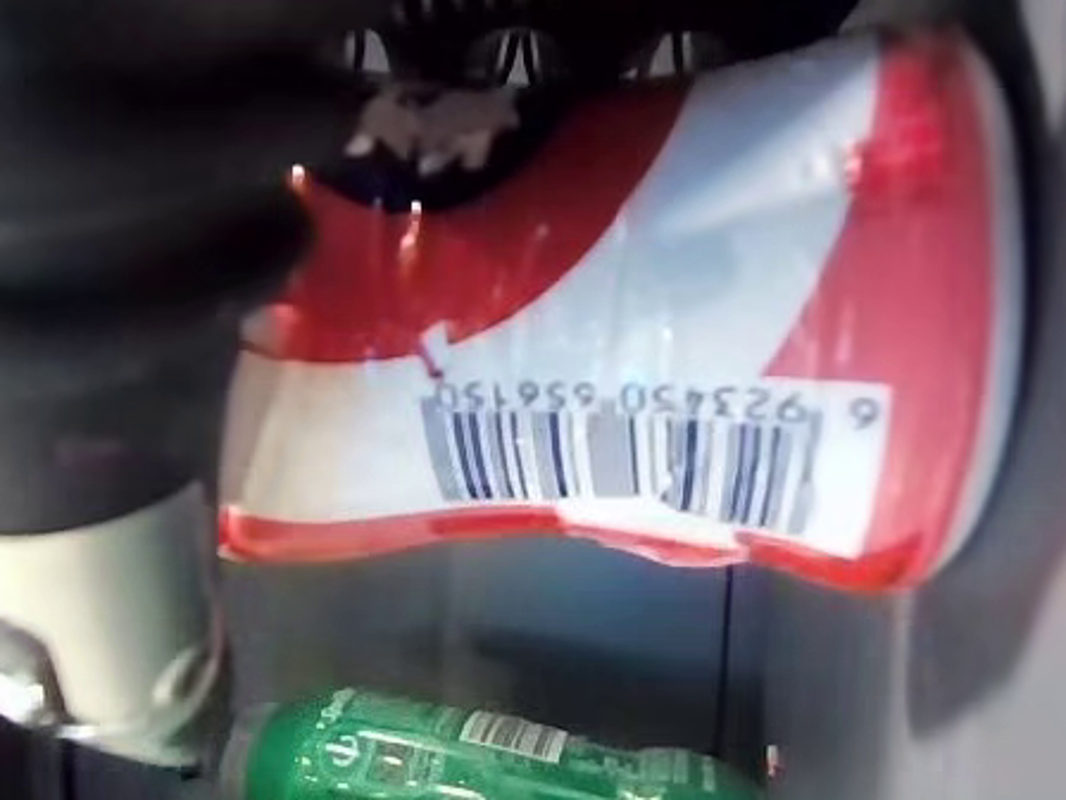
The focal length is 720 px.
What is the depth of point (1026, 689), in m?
0.062
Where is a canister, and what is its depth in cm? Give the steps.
Location: (676, 329)
Endpoints: (615, 547), (636, 83)
Apparent size = √((636 - 615)² + (547 - 83)²) = 464 px
Physical size ≈ 5.2 cm
Distance = focal length × physical size / apparent size = 720 × 5.2 / 464 = 8.1 cm
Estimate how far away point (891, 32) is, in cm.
7.1
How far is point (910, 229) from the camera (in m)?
0.067
